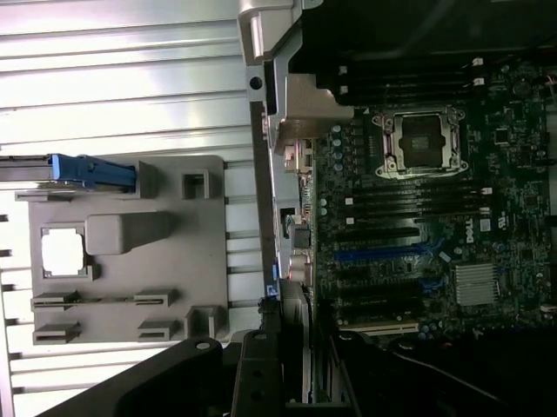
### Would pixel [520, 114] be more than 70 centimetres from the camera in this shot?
Nope

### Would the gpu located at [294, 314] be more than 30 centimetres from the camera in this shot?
Nope

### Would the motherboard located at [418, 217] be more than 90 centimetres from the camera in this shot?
Nope

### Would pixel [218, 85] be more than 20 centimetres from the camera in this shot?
Yep

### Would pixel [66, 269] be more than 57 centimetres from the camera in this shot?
Nope

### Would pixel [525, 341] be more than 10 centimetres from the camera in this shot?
Yep

